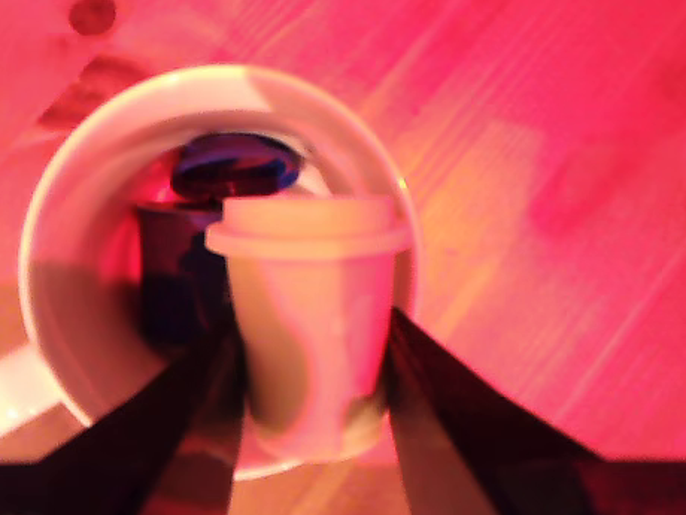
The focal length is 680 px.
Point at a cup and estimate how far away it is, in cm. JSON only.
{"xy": [312, 261], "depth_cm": 10.2}
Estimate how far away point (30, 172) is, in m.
0.21
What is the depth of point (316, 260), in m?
0.10
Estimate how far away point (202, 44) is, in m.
0.22
